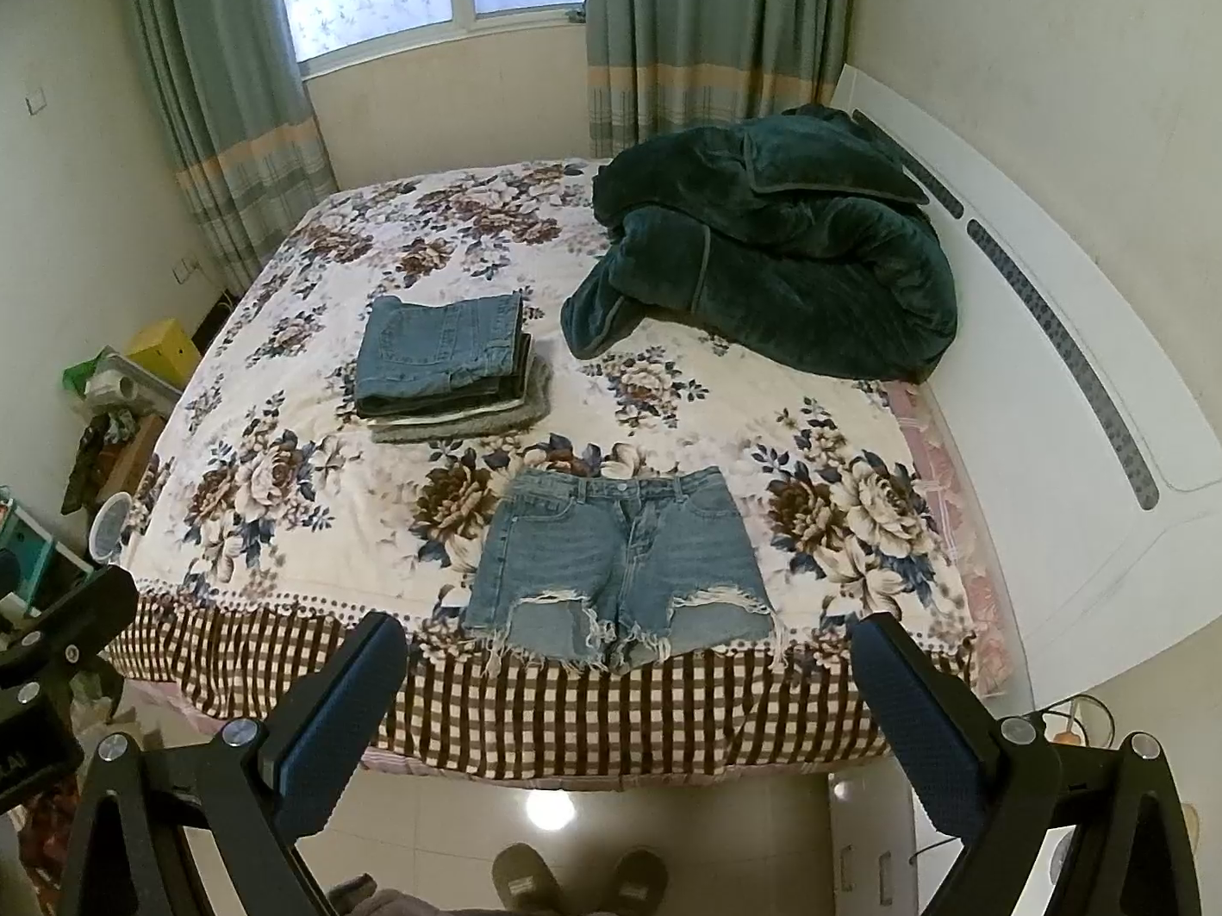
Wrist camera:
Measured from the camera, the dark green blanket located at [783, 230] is 0.958 m away.
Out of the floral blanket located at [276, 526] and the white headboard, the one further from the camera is the floral blanket.
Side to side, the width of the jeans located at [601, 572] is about 0.418 m.
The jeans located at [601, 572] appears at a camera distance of 0.756 m.
